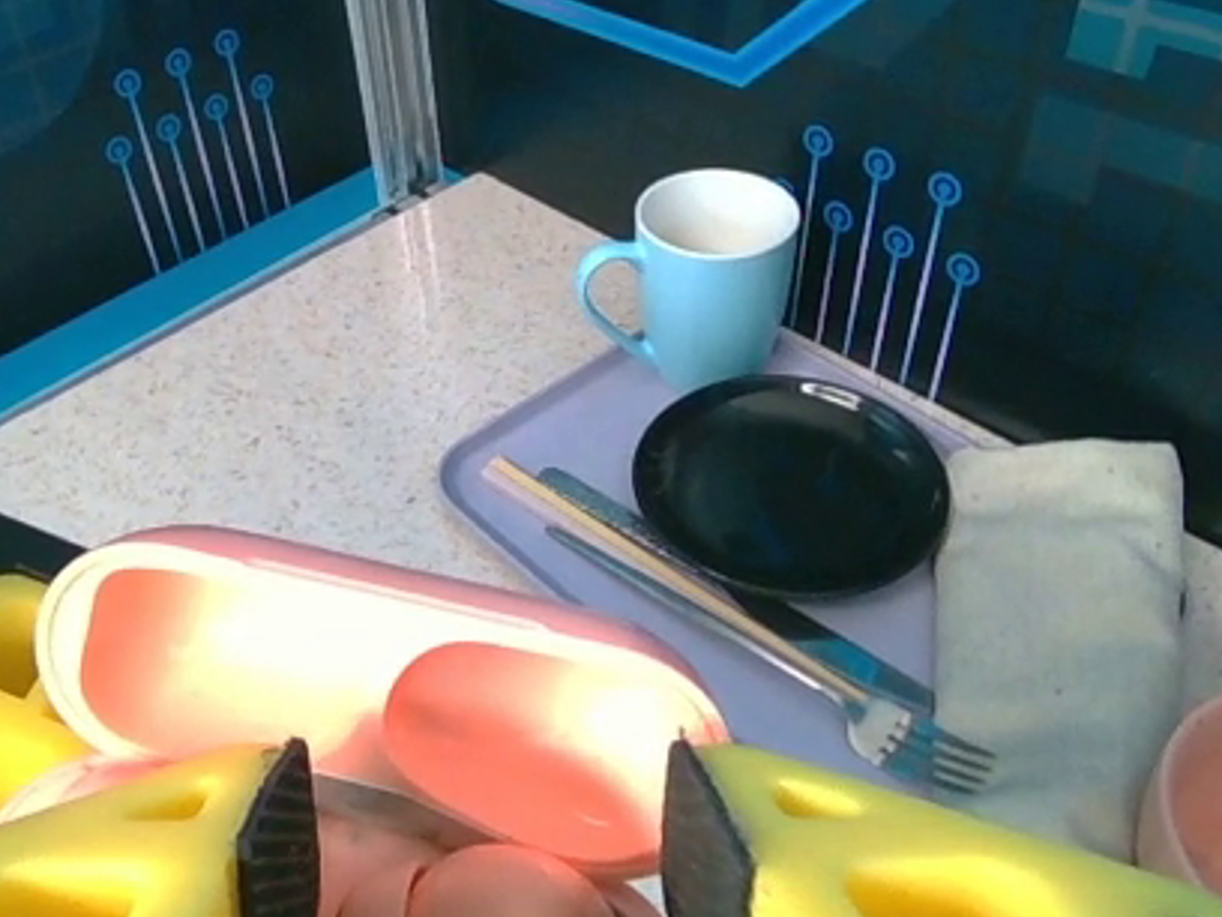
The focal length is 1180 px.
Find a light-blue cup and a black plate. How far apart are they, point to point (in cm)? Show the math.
Light-blue cup: pixel (714, 247), depth ~ 63.3 cm
Black plate: pixel (795, 486), depth ~ 58.0 cm
Gap across the image ~ 12.7 cm
Depth gap = 63.3 - 58.0 = 5.3 cm
Distance = sqrt(gap across the image**2 + depth gap**2) = sqrt(12.7**2 + 5.3**2) = 13.8 cm
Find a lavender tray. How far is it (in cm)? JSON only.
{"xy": [588, 421], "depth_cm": 64.1}
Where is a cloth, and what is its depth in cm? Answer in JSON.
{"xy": [1058, 564], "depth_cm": 50.6}
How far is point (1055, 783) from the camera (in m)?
0.425
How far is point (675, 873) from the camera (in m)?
0.093
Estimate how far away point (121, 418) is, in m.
0.680
